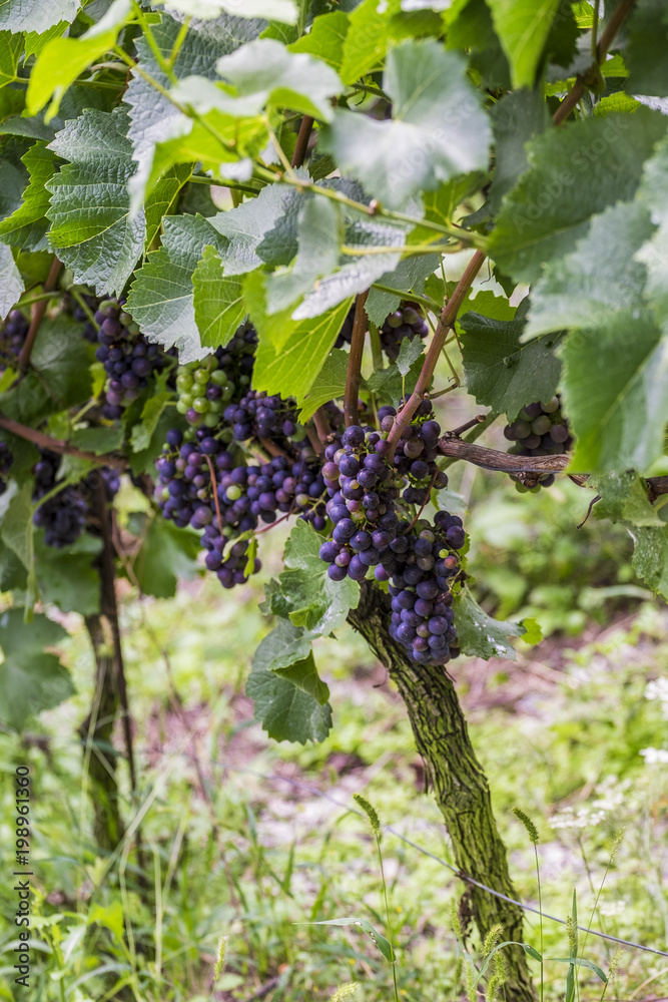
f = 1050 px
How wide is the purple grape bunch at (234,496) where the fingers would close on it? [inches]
3.8 in.
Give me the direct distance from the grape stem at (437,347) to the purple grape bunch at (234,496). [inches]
8.0 in.
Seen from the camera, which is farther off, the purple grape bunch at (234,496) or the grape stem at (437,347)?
The purple grape bunch.
